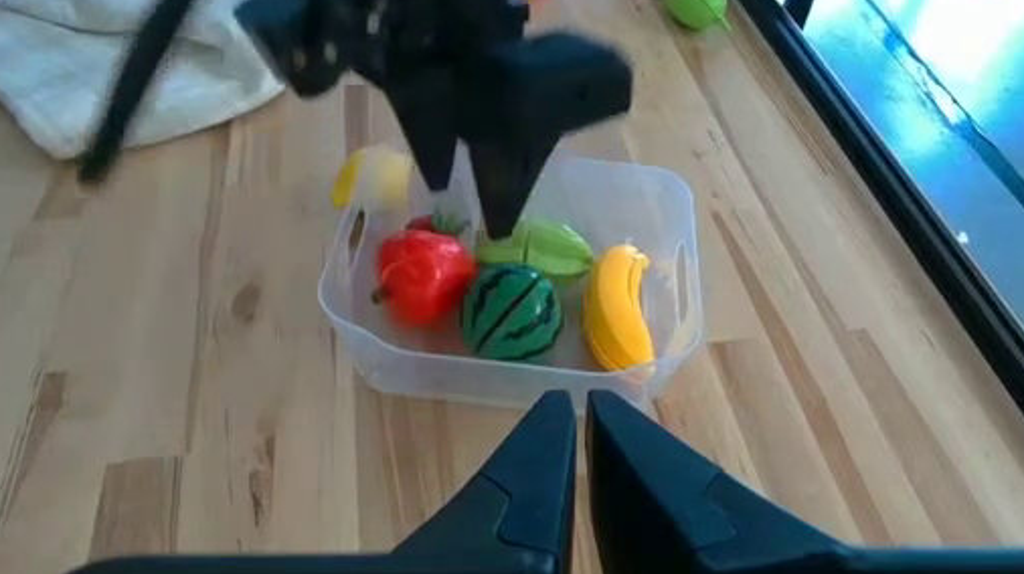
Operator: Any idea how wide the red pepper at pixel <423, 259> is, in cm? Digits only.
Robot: 5.2
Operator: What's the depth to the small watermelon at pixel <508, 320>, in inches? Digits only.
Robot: 14.9
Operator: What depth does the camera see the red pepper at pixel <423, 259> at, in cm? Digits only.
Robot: 38.5
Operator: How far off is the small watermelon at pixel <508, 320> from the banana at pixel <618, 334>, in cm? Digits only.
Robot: 6.5
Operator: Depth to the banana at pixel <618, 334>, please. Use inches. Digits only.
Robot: 15.2
